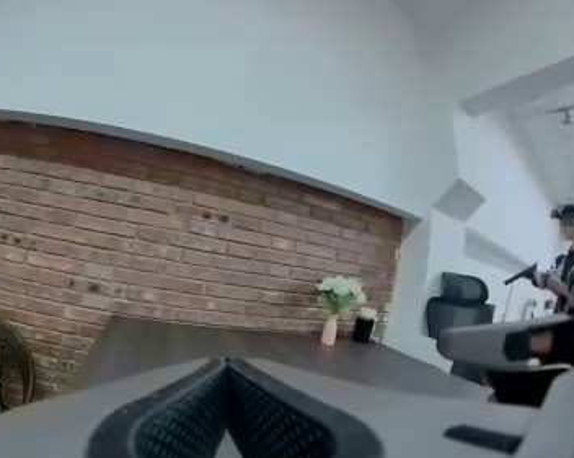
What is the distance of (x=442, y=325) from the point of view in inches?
47.15

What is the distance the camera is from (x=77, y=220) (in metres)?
0.683

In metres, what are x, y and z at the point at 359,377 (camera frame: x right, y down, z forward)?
(0.246, 0.458, 0.720)

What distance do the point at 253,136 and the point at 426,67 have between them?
1567 millimetres

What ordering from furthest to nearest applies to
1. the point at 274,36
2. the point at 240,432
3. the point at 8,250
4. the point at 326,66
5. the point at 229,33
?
the point at 326,66
the point at 274,36
the point at 229,33
the point at 8,250
the point at 240,432

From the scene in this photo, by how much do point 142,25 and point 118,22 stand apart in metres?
0.101

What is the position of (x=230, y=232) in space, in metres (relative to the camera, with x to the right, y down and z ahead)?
(-0.224, 0.013, 0.974)

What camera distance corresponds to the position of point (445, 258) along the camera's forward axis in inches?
54.19

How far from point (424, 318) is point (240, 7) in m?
1.752

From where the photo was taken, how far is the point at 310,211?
1.165 meters

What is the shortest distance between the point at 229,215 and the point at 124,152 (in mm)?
487

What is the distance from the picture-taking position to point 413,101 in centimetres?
141.2

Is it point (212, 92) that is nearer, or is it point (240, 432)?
point (240, 432)

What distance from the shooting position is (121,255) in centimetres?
76.0

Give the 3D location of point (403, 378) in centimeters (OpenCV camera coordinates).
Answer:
(41.6, 49.4, 75.9)

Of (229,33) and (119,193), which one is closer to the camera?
(119,193)

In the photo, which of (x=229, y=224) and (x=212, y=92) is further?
(x=229, y=224)

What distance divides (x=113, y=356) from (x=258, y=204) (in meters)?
0.773

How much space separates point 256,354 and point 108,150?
0.918m

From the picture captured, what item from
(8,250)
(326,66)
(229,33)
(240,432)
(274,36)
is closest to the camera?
(240,432)

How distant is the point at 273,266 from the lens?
41.70 inches

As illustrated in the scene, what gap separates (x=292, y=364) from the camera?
2.408 feet

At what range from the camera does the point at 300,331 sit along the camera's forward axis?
1116 mm
